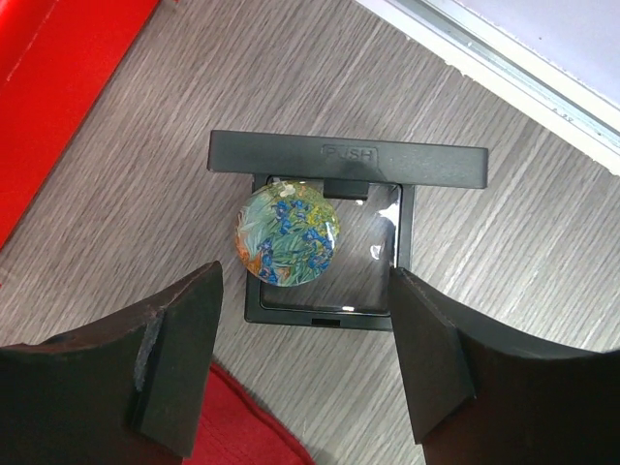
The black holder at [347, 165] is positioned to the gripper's right.
